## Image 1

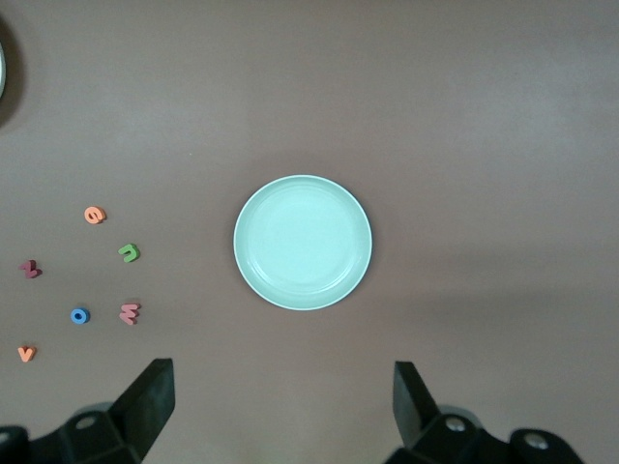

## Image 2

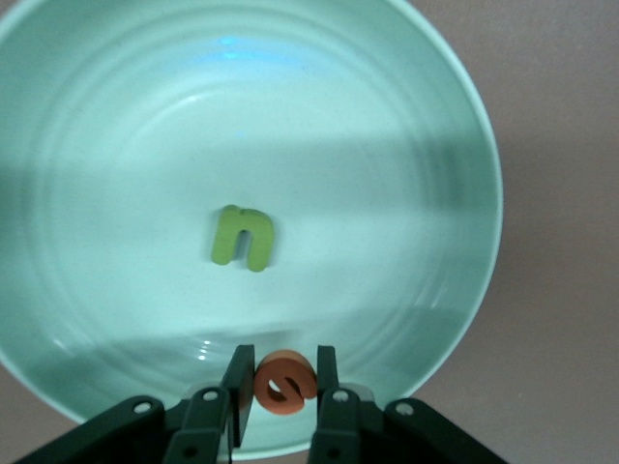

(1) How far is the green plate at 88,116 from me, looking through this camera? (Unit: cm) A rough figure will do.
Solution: About 13 cm
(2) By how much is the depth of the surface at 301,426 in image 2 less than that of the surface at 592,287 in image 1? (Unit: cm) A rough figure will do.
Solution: 38 cm
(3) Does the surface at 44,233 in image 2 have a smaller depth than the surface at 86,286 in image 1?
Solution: Yes
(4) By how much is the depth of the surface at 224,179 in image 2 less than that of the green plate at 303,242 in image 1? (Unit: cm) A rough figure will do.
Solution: 41 cm
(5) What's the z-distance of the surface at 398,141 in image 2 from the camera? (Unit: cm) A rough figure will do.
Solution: About 15 cm
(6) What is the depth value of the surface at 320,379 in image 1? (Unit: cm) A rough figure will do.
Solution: About 60 cm
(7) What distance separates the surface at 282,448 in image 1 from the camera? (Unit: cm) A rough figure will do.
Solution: About 62 cm
